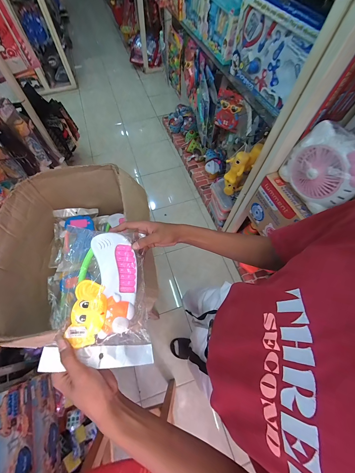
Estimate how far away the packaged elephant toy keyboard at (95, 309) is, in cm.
36.8
